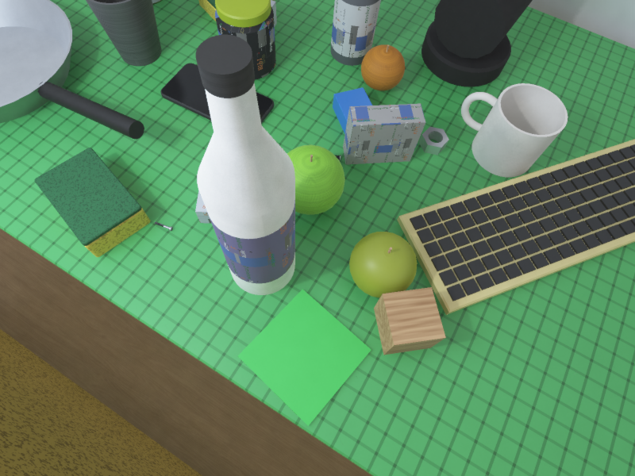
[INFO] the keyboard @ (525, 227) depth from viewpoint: 0.515 m
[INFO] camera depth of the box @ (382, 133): 0.511 m
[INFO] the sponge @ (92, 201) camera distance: 0.478 m
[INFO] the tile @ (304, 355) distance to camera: 0.449 m
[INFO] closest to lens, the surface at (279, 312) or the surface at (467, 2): The surface at (279, 312)
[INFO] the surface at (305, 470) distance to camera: 1.190 m
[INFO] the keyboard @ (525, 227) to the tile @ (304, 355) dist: 0.310 m
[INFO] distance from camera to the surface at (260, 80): 0.622 m
